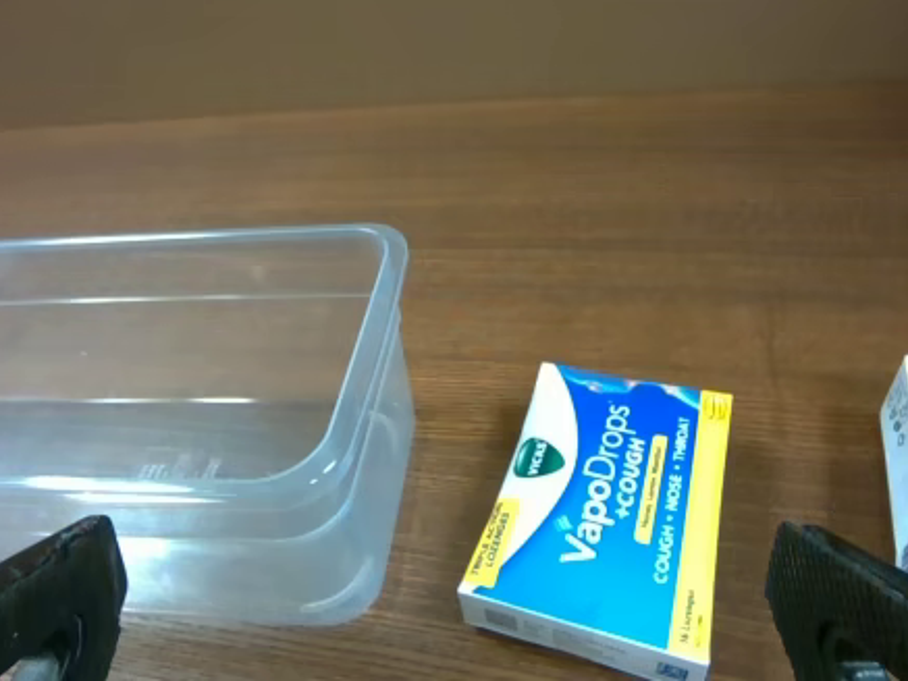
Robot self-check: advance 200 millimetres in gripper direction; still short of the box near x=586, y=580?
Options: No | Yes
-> No
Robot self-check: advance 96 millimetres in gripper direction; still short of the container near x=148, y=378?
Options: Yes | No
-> Yes
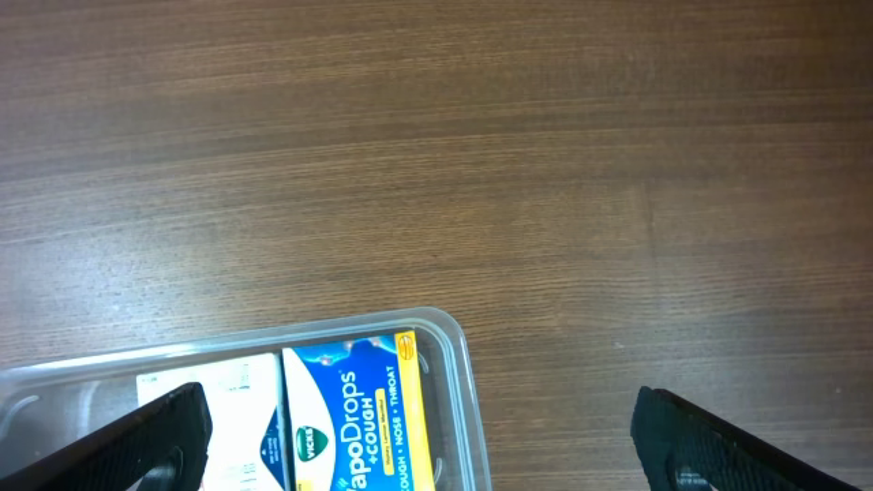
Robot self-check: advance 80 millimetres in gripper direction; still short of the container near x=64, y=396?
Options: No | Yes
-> Yes
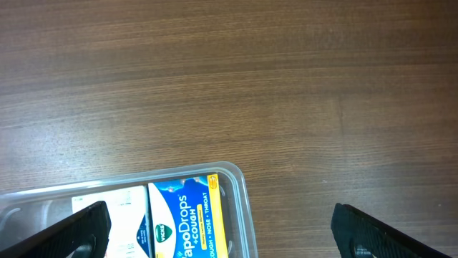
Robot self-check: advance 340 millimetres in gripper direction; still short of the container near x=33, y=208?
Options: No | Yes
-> No
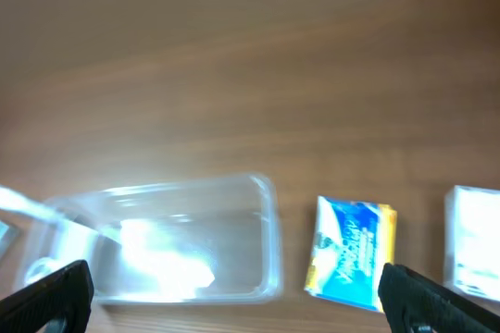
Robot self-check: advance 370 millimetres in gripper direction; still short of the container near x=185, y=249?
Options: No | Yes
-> No
